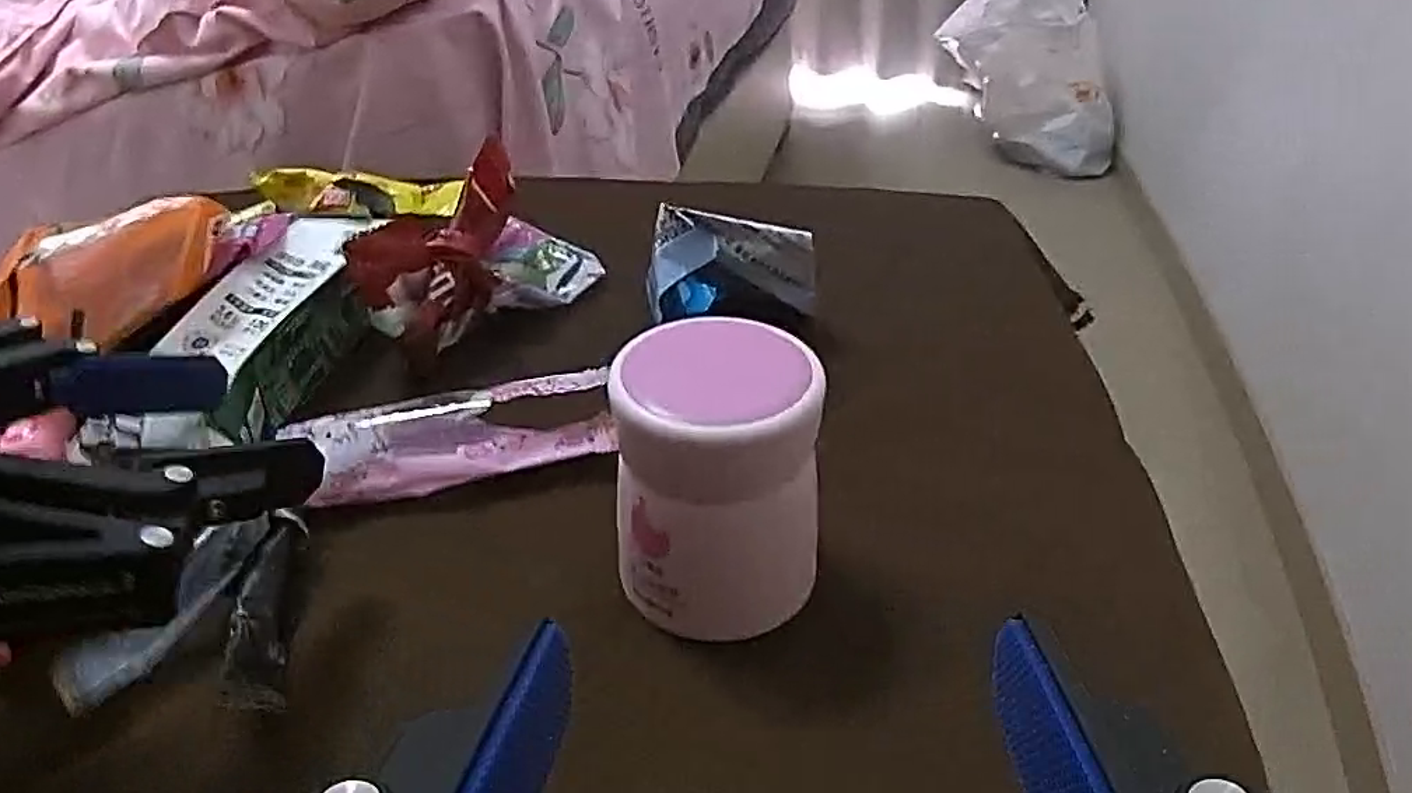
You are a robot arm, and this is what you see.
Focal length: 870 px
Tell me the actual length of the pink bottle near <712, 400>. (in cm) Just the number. 8.0
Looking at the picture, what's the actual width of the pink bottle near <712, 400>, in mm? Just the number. 45
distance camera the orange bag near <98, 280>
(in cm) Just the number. 23.5
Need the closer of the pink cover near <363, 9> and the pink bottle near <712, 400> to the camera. pink bottle
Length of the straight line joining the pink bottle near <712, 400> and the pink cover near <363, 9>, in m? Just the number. 0.420
